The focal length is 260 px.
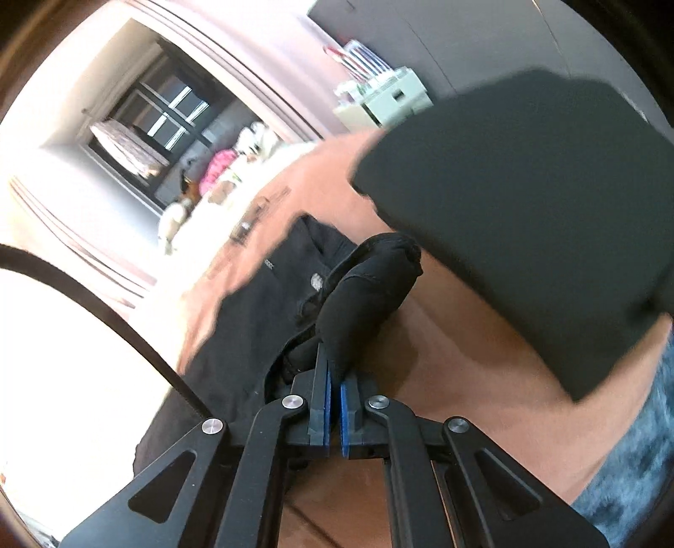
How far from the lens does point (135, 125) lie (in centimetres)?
157.2

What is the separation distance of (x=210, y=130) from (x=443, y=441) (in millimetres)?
2604

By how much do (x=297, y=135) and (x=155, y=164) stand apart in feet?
3.798

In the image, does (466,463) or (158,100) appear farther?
(158,100)

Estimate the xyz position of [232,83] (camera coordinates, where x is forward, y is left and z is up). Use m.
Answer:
(1.072, 0.563, 1.144)

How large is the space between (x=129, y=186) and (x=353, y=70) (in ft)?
6.912

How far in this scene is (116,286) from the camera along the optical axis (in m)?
1.370

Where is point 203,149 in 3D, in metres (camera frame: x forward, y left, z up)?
(1.959, 1.182, 1.258)

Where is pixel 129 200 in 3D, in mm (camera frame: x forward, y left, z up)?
(1629, 1700, 729)

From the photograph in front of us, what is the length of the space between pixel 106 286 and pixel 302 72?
1.882m

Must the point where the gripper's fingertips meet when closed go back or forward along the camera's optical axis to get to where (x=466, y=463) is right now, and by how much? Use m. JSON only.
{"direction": "back", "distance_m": 0.078}

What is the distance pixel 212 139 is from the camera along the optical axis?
1937 mm

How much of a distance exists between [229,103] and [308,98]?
109.4 centimetres

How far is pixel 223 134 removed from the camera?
193.9 centimetres

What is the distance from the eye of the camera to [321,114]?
4.286 feet

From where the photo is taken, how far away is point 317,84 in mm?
1209

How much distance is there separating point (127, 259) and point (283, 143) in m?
1.293

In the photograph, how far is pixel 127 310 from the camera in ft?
4.896

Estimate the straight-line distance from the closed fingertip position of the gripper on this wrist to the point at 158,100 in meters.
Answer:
2.772

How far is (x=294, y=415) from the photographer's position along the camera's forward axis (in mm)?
74

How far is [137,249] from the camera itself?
1.411 meters
